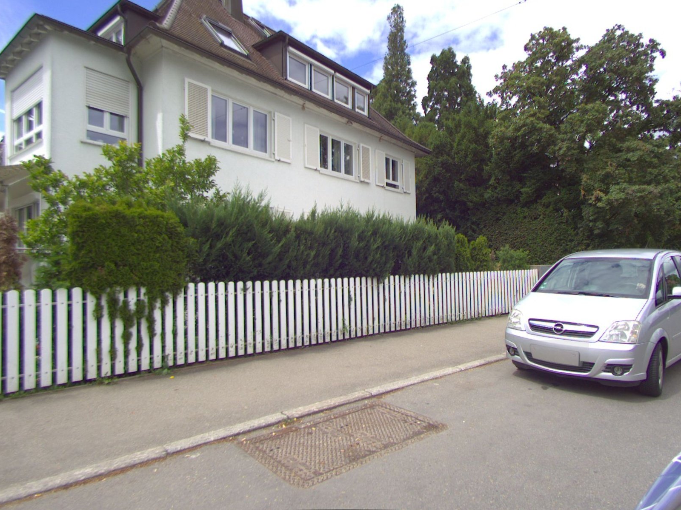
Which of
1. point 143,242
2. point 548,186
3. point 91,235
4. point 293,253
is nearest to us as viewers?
point 91,235

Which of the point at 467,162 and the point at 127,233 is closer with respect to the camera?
the point at 127,233

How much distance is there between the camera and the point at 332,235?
23.2 feet

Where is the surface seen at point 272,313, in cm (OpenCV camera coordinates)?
(-102, 84, 638)

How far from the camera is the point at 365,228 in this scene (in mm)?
7572

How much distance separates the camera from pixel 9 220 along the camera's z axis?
452 centimetres

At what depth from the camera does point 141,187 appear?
7830 millimetres

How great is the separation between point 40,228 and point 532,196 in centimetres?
1784

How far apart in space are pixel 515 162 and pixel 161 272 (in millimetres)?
16883

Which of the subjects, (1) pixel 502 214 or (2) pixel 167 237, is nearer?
(2) pixel 167 237

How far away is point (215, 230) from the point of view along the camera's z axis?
5846 millimetres

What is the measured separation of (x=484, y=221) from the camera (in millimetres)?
20589

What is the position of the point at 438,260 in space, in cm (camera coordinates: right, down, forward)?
(207, 11, 886)

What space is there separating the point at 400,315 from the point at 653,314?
4562mm

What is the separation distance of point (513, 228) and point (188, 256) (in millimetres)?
16964

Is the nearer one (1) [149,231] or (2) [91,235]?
(2) [91,235]

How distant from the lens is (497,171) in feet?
62.4

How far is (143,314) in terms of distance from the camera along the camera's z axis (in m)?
5.19

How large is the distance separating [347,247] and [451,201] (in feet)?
54.4

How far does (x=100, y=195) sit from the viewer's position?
18.3 feet

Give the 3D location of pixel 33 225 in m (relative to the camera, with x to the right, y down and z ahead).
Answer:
(-4.79, -0.44, 6.69)

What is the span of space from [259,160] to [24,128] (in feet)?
19.4

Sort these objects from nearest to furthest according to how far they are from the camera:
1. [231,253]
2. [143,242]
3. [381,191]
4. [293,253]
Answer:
[143,242], [231,253], [293,253], [381,191]
